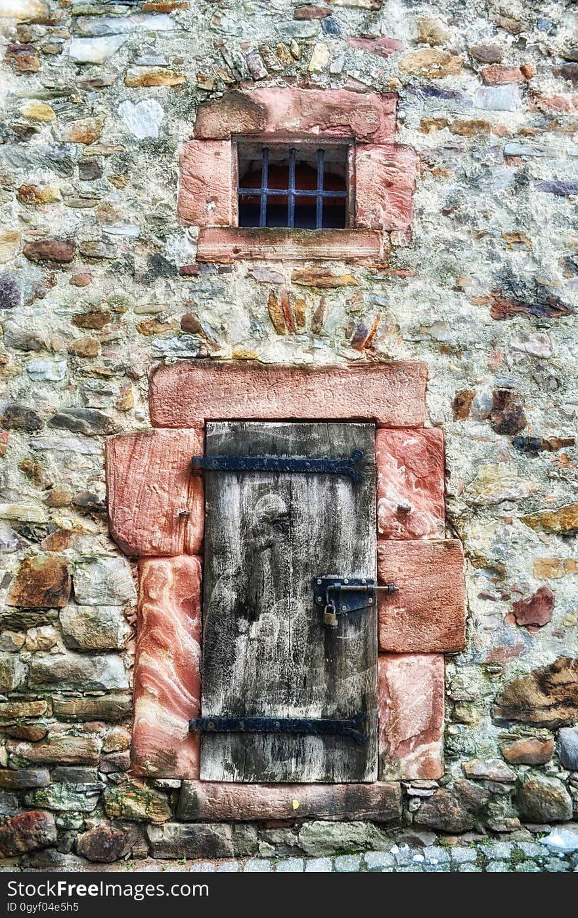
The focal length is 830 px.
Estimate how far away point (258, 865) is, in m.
3.418
